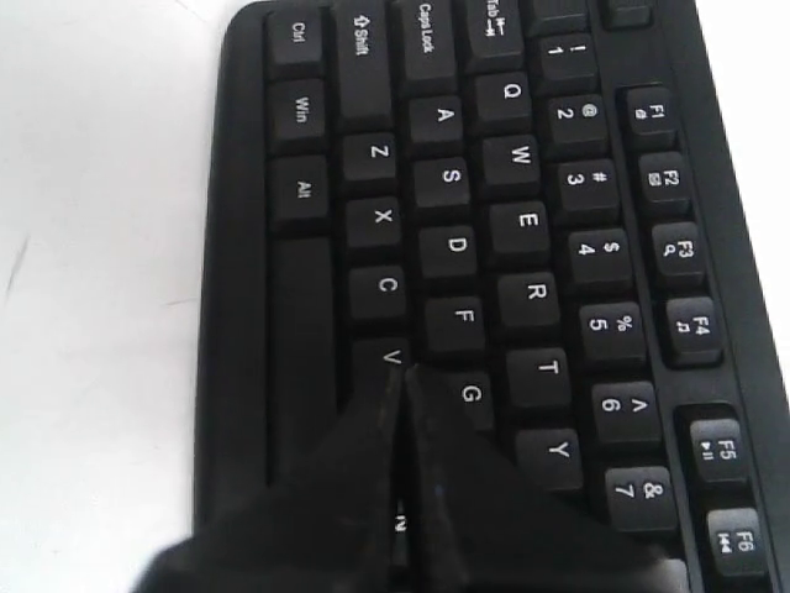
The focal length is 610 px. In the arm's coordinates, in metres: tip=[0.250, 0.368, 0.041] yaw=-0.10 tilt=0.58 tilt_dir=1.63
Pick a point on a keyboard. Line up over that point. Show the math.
Keyboard: at (484, 190)
Going straight down, the gripper lands at: (408, 437)
Gap right in the image: about 0.019 m
Gap up in the image: about 0.062 m
Image right, in the arm's axes = (cos(yaw), sin(yaw)) = (cos(-0.10), sin(-0.10)) = (0.995, -0.100)
Image up, in the arm's axes = (-sin(yaw), cos(yaw)) = (0.100, 0.995)
Move = gap right * image right + gap up * image up = 0.019 * (0.995, -0.100) + 0.062 * (0.100, 0.995) = (0.025, 0.060) m
Target = tip + move = (0.250, 0.368) + (0.025, 0.060) = (0.275, 0.428) m
Length of the move = sqrt(0.025^2 + 0.060^2) = 0.065 m
Lined up before the move (within 0.02 m)? 0.065 >= 0.02, so no
